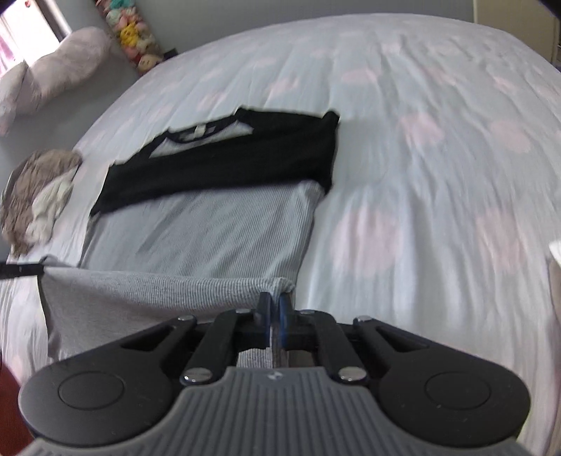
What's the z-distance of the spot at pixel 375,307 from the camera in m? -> 0.20m
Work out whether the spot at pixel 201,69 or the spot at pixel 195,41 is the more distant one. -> the spot at pixel 195,41
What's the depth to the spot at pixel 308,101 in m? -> 0.38m
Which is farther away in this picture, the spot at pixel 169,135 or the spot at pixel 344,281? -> the spot at pixel 169,135
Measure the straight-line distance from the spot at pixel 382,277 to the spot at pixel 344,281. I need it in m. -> 0.03m
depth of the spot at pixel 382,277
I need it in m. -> 0.21m
